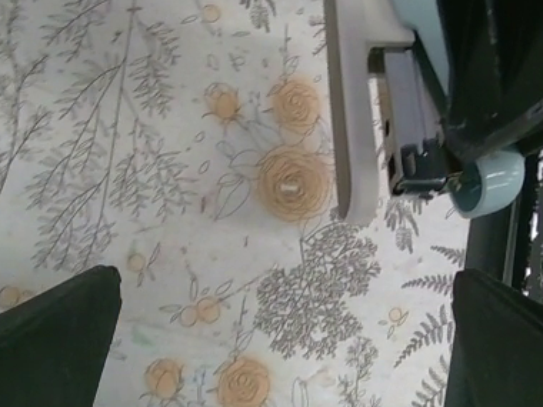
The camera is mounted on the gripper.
What's the distance from my viewpoint to the stapler at (383, 27)? Reply in plain English.

188 mm or so.

how far is the stapler at (383, 27) off the gripper centerline, left or right? Reply in plain English.

Should be 34 mm right.

